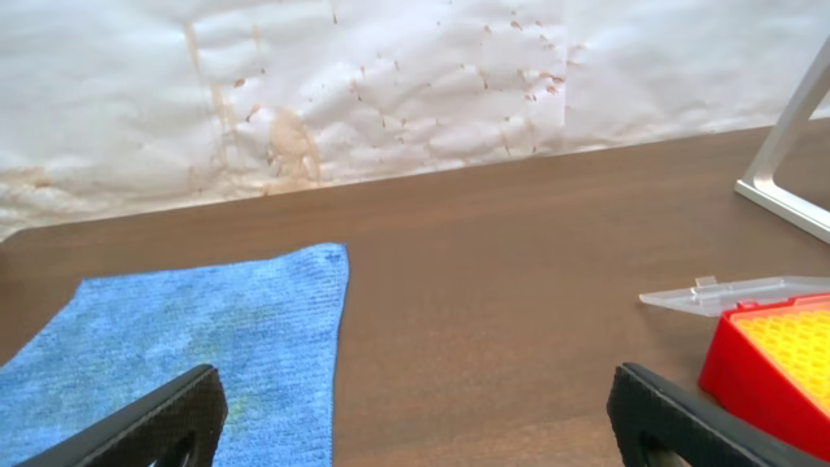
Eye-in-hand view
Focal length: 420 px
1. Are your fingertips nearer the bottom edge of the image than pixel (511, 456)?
no
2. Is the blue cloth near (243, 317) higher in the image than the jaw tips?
yes
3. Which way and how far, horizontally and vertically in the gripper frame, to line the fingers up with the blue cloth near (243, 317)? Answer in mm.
left by 165 mm and down by 165 mm
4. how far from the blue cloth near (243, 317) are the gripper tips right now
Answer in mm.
approx. 327 mm
